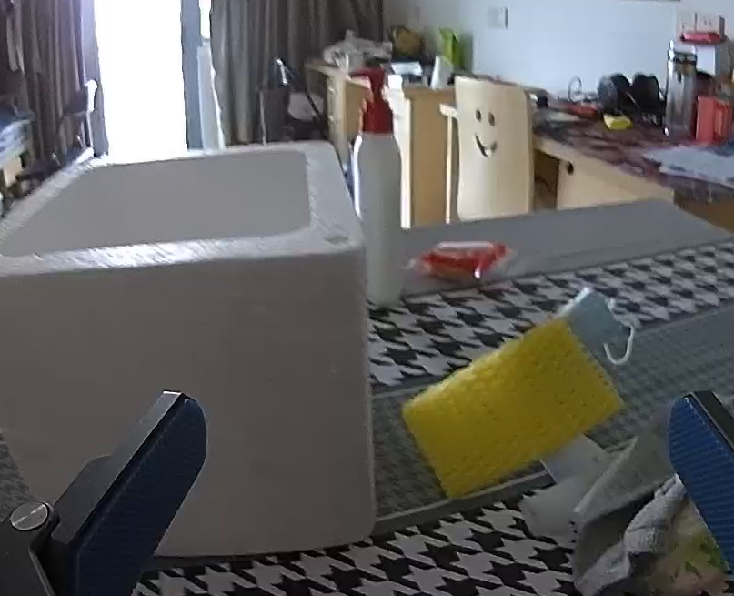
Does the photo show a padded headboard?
no

Find the distance between the red pump and the camera. If it isn't there, say "N/A".
Around 44.6 cm.

